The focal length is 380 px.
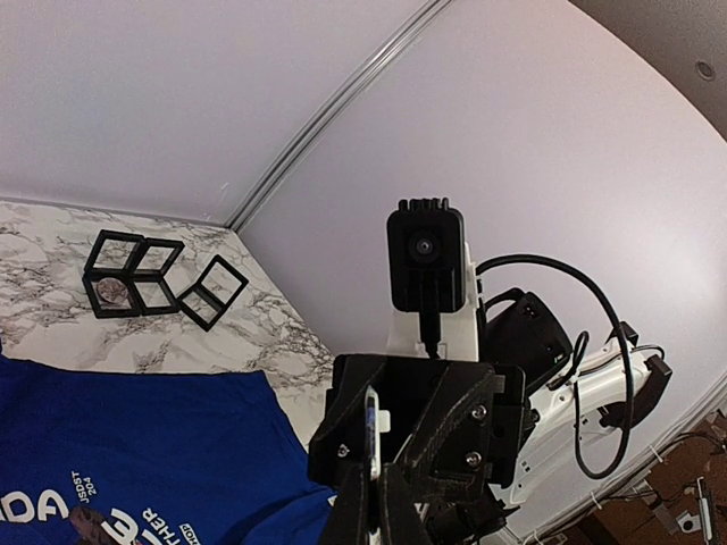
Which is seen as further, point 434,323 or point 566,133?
point 566,133

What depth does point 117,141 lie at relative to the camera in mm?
487

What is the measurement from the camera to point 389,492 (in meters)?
0.076

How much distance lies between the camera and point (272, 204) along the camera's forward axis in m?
0.878

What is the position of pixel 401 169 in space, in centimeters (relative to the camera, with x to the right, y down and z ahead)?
(6.3, -22.8, 77.5)

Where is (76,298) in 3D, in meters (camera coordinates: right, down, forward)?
(-0.365, 0.023, 0.378)

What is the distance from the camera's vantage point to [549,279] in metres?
0.677

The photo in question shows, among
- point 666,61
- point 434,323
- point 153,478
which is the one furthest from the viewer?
point 666,61

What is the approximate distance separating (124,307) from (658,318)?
0.909m

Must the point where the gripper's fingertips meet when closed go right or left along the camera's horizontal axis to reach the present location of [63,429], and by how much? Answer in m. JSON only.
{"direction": "left", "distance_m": 0.285}

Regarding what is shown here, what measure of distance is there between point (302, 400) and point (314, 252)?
14.09 inches

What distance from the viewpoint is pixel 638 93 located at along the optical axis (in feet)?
1.977

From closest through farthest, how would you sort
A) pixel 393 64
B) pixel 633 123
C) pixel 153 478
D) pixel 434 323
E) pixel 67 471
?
pixel 434 323 < pixel 67 471 < pixel 153 478 < pixel 633 123 < pixel 393 64

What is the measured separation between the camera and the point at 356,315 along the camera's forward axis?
81.1 cm

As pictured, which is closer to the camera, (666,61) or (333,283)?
(333,283)

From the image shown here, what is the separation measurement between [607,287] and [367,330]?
49.9cm

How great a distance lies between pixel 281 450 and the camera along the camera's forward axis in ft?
1.516

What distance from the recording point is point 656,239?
60.8cm

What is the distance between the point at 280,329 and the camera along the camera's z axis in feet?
2.298

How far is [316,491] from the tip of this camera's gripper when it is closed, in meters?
0.420

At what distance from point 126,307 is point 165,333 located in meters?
0.065

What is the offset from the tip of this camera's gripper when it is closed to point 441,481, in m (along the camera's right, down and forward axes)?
(0.025, 0.023, 0.037)

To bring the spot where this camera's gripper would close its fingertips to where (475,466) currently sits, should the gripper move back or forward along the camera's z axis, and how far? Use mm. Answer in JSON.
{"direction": "forward", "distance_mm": 55}

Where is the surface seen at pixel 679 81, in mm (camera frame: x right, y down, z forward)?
(1658, -1066, 1401)

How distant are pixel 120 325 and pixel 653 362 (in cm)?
63.4

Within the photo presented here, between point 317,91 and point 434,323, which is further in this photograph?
point 317,91

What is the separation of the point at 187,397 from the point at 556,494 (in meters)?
0.729
